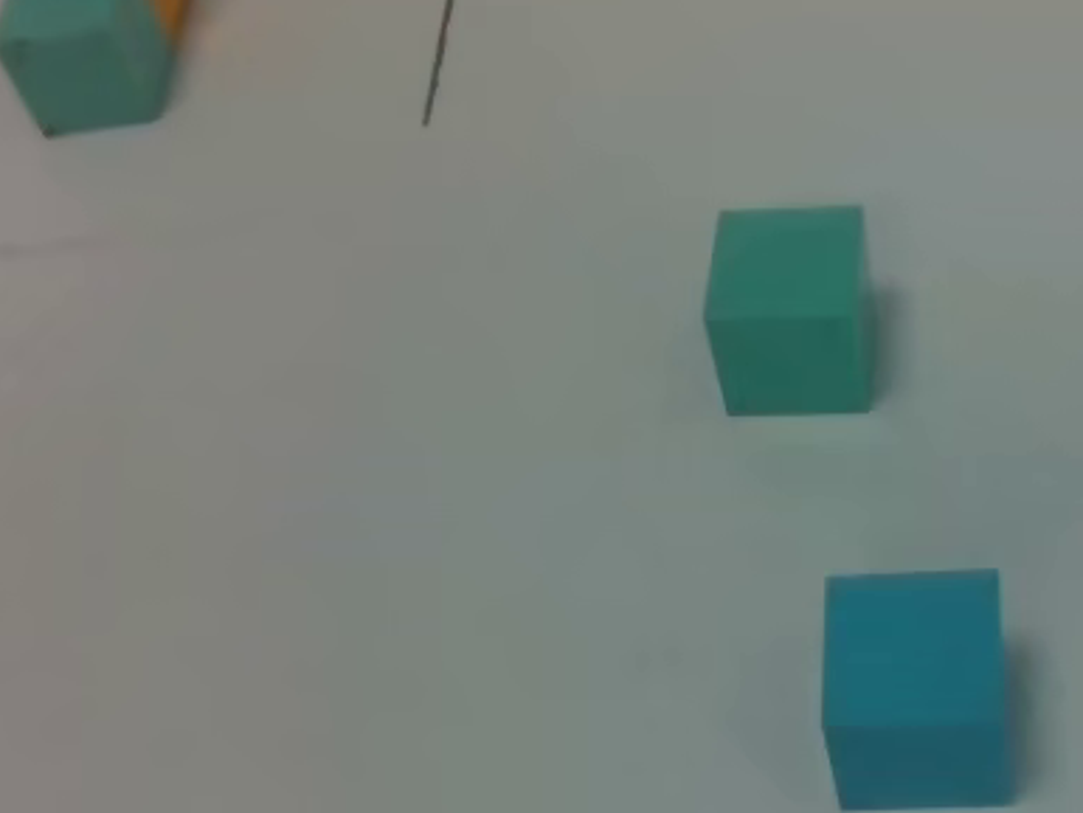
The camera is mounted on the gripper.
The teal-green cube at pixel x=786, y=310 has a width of 1.7 in.
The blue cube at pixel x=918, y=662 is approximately 1.5 in in width.
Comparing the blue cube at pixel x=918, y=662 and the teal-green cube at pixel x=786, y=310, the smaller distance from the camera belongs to the blue cube.
